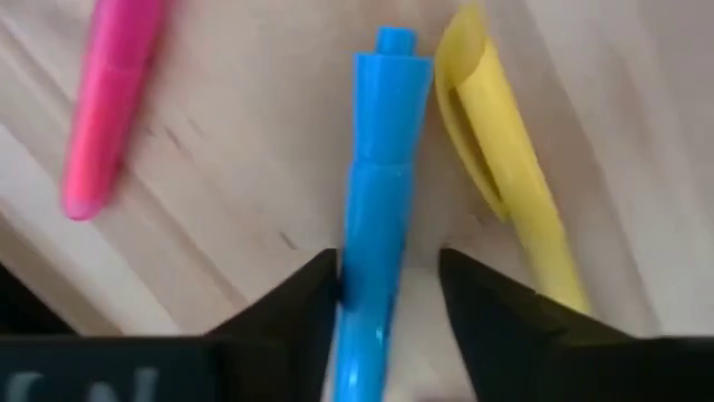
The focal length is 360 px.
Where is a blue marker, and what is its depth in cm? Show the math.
Position in the image: (379, 168)
Edges: (345, 212), (409, 217)
Size in pixels = sqrt((409 - 345)^2 + (217 - 212)^2) = 64 px
True size: about 1.7 cm
Depth = focal length * true size / size in pixels = 360 * 1.7 / 64 = 9.6 cm
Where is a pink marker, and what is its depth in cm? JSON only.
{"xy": [106, 102], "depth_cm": 9.5}
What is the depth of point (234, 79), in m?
0.10
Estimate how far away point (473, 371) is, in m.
0.09
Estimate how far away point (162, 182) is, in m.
0.11
